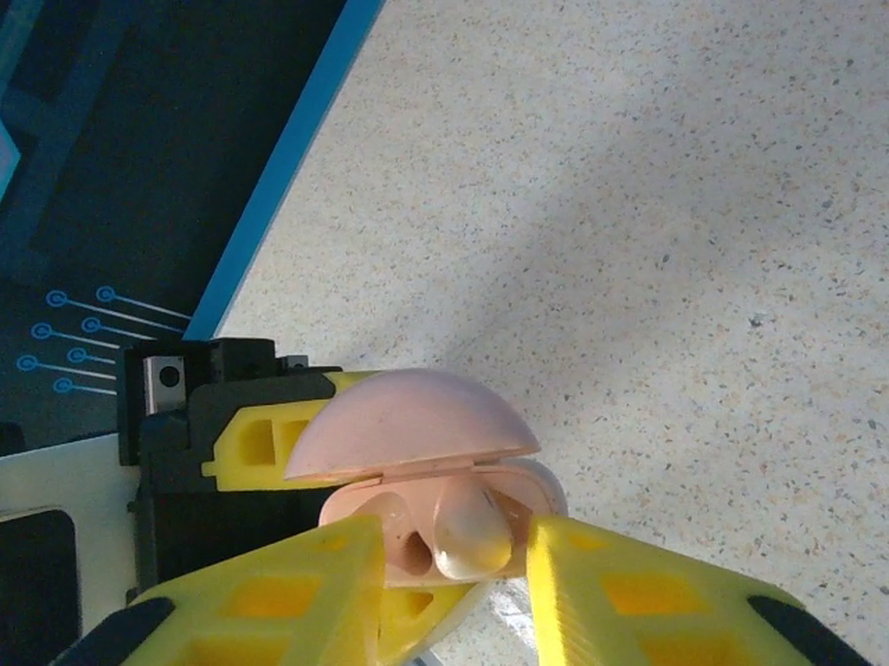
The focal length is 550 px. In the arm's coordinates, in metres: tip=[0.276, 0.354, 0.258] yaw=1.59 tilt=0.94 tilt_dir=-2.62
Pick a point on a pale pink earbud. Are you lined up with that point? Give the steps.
Pale pink earbud: at (466, 534)
Spot straight below the gripper: (462, 539)
Error right in the picture ~ 0.001 m
Error up in the picture ~ 0.001 m
Picture right, in the arm's axes = (cos(yaw), sin(yaw)) = (cos(1.59), sin(1.59)) = (-0.019, 1.000)
Picture up, in the arm's axes = (-sin(yaw), cos(yaw)) = (-1.000, -0.019)
Move = error right * picture right + error up * picture up = 0.001 * (-0.019, 1.000) + 0.001 * (-1.000, -0.019) = (-0.001, 0.001) m
New position = tip + move = (0.276, 0.354) + (-0.001, 0.001) = (0.275, 0.355) m
Distance to move = sqrt((-0.001)**2 + 0.001**2) = 0.001 m
Lined up (within 0.02 m)? 0.001 < 0.02, so yes
